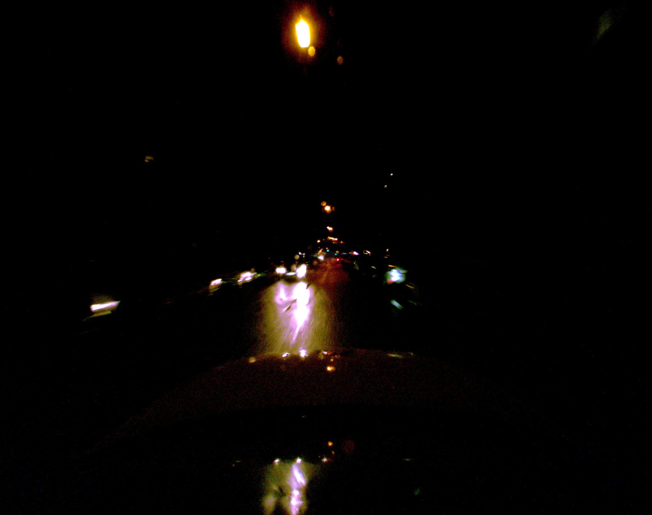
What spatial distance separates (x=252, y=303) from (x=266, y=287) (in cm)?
431

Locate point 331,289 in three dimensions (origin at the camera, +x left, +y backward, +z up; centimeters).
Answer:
(-6, -1151, -155)

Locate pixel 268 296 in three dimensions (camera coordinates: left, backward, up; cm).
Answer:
(242, -945, -155)

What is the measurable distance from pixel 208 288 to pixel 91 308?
16.6 feet

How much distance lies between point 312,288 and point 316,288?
10.1 inches

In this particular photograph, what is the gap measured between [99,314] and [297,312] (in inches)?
168

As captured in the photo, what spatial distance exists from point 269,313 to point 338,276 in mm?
12932

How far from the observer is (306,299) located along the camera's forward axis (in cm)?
906

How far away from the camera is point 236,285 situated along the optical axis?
13054 millimetres

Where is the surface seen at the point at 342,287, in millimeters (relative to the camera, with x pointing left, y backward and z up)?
(-632, -12358, -1558)

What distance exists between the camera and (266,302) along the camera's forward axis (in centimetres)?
828

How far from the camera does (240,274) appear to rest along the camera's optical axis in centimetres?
1345

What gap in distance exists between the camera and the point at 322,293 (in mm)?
10417

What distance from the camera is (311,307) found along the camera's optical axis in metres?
7.38

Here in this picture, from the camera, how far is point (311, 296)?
956 centimetres

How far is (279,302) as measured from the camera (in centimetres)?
799

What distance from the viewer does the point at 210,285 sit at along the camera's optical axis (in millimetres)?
10318
